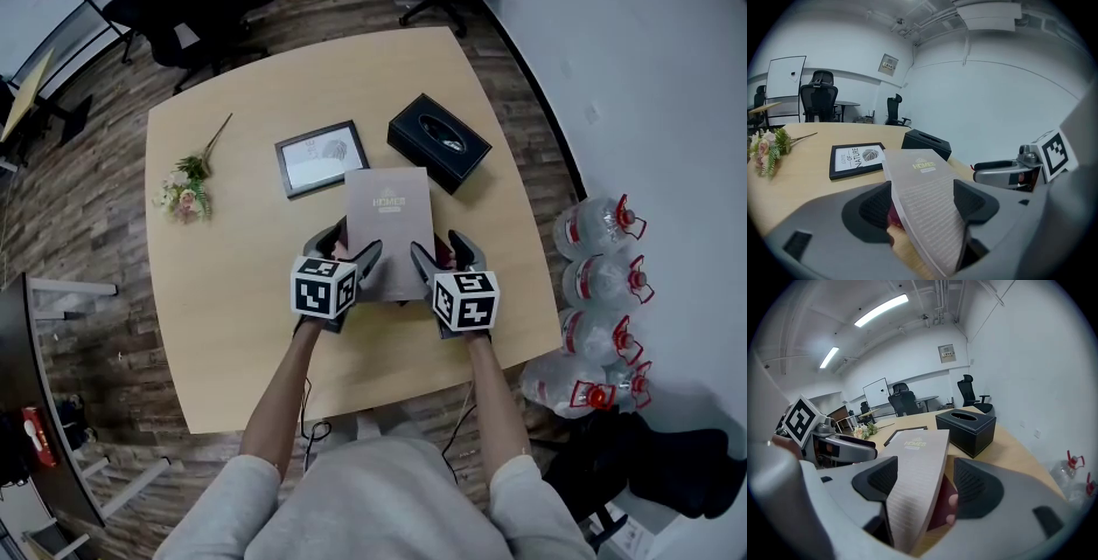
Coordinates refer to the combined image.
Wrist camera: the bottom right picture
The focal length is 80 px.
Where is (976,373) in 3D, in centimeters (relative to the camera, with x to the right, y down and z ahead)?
(139.0, -121.3, 193.5)

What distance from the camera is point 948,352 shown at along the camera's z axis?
2.06 m

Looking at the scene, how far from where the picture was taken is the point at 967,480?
6.5cm

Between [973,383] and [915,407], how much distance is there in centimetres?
205.4

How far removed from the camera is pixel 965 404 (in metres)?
1.62

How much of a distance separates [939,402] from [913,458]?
2.67m

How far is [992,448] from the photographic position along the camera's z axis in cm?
22.3

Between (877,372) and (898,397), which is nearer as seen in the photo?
(898,397)

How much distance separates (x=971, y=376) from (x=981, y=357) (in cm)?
56.5

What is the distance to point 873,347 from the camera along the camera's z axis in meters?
2.22

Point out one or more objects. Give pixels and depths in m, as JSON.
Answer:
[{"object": "grey cover", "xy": [914, 466], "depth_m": 0.143}]

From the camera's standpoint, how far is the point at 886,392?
8.676ft

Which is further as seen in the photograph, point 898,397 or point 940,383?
point 940,383

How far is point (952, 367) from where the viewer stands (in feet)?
7.23

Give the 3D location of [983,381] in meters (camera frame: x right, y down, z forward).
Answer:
(1.388, -0.888, 1.677)

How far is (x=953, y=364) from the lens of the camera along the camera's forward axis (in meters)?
2.16

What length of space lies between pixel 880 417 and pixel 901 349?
9.092 ft

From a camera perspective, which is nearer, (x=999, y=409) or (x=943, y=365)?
(x=999, y=409)
